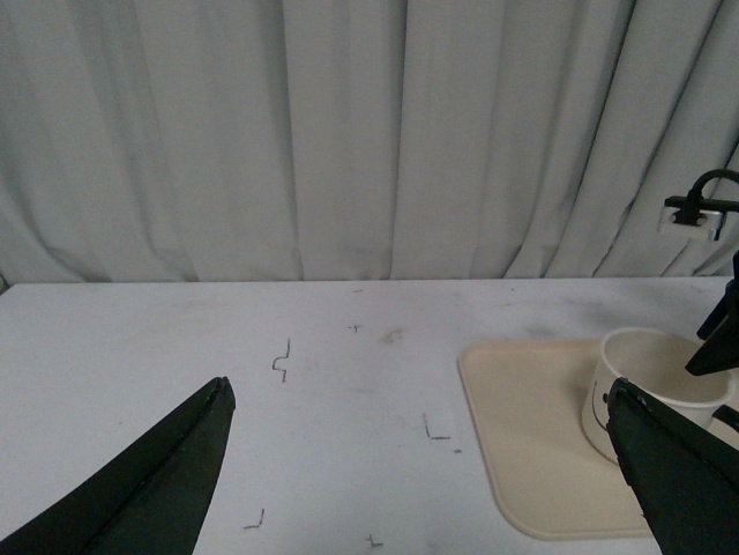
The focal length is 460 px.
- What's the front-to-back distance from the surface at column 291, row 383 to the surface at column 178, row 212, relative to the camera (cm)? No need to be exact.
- 8 cm more distance.
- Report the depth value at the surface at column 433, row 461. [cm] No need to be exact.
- Close to 38 cm.
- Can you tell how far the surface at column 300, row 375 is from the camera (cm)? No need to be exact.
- Close to 47 cm.
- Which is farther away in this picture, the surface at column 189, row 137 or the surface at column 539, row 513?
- The surface at column 189, row 137 is deeper.
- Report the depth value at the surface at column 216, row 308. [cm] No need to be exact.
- Looks like 58 cm.
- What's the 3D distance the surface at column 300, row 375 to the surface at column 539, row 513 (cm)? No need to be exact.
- Around 25 cm.
